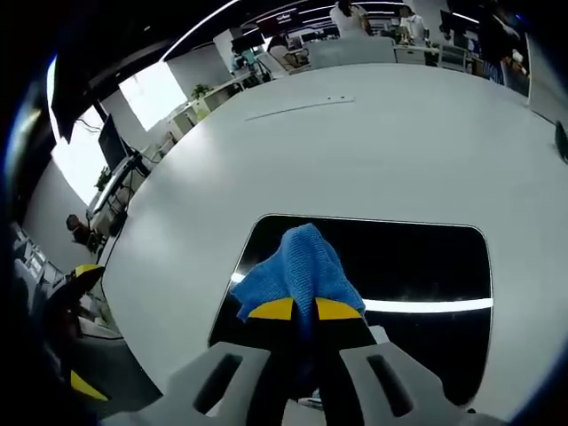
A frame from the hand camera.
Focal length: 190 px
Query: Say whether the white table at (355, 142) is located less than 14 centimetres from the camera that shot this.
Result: no
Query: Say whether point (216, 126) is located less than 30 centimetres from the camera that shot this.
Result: no
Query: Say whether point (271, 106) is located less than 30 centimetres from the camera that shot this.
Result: no
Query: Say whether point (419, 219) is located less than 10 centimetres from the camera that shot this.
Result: no
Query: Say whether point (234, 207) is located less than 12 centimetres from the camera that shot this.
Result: no
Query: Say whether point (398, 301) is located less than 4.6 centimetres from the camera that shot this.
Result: no
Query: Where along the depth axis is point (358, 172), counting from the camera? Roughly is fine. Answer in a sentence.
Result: Relative to the camera, point (358, 172) sits at a depth of 21 centimetres.
